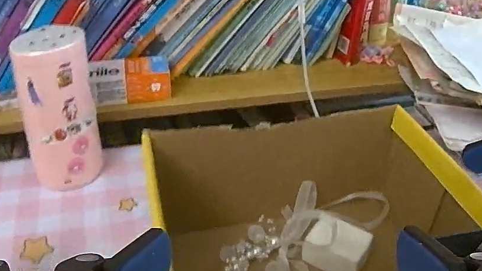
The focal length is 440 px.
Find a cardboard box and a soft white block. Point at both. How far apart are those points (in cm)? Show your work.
Cardboard box: pixel (217, 180), depth ~ 38.3 cm
Soft white block: pixel (337, 246), depth ~ 37.3 cm
Offset across the image ~ 12.0 cm
Depth offset = 38.3 - 37.3 = 1.0 cm
Distance = sqrt(offset across the image**2 + depth offset**2) = sqrt(12.0**2 + 1.0**2) = 12.0 cm
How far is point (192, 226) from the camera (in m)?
0.403
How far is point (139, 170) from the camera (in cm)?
48.6
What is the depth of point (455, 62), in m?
0.514
